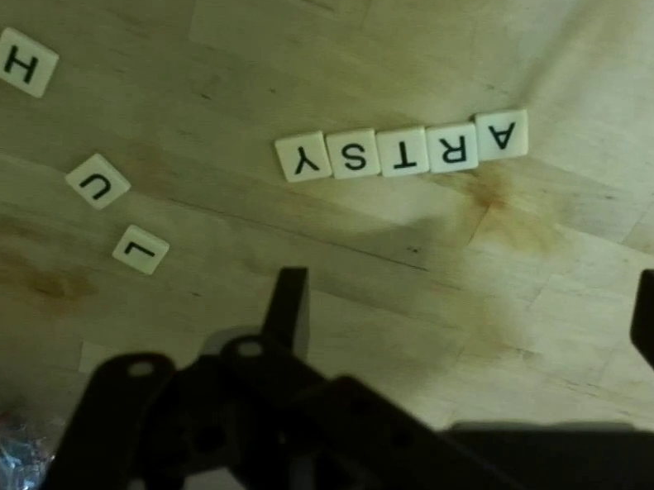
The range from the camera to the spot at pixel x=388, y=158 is 23 cm.
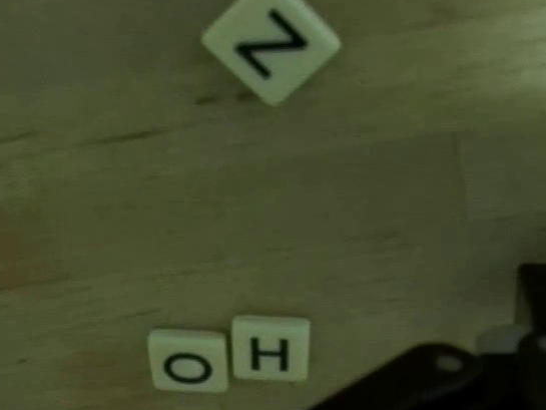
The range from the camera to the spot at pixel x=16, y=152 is 16 cm.
